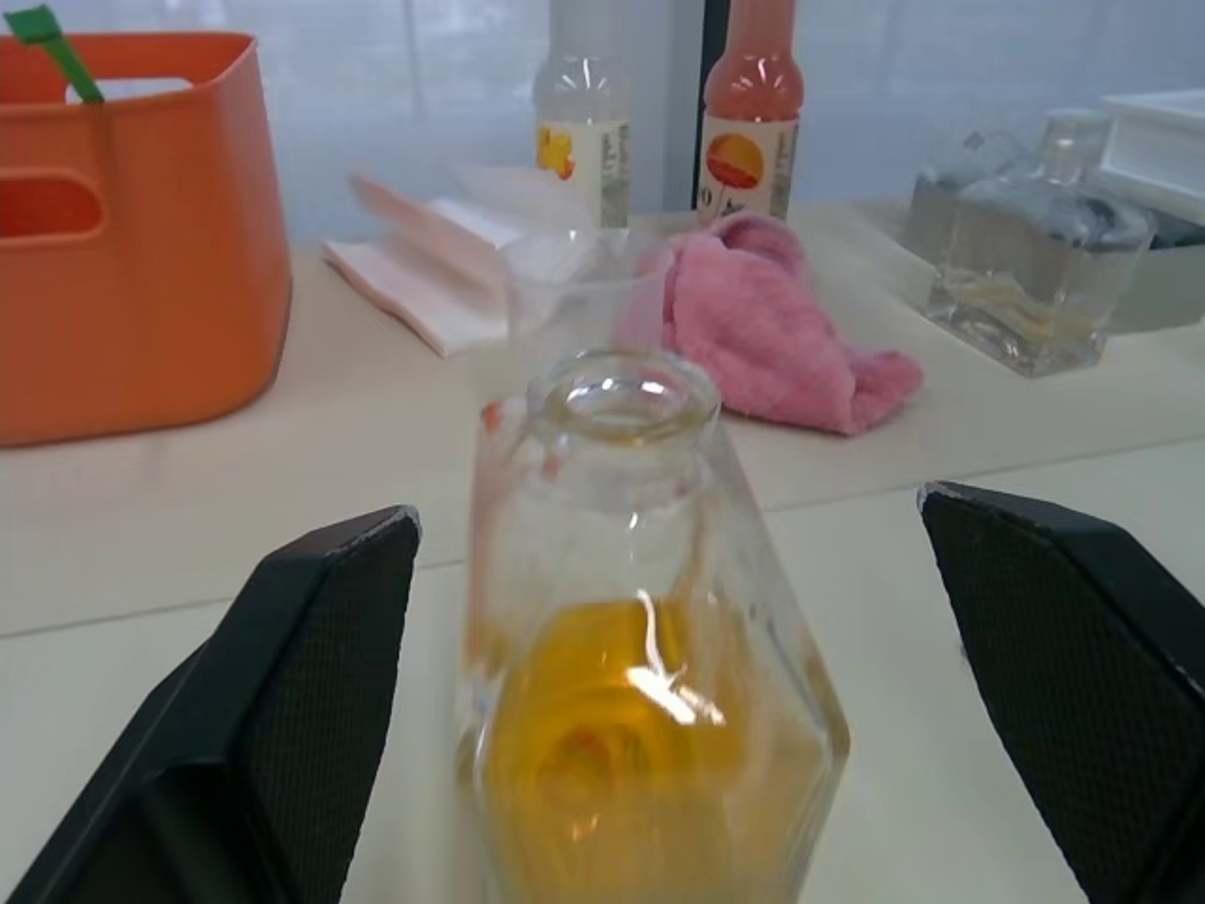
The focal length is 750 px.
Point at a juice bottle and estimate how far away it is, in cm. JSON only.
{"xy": [755, 83], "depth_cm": 45.4}
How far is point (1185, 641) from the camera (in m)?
0.061
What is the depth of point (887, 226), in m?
0.616
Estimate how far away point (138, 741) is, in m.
0.057
